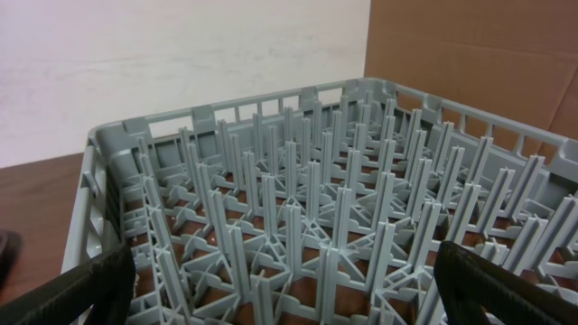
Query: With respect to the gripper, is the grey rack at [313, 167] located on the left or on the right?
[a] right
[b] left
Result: a
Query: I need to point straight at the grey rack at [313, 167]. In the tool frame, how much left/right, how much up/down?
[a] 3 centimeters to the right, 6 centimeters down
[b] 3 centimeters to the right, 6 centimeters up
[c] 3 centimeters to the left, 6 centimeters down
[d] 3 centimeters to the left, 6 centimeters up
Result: a
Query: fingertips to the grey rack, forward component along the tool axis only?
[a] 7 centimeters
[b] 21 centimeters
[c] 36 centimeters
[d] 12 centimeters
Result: b
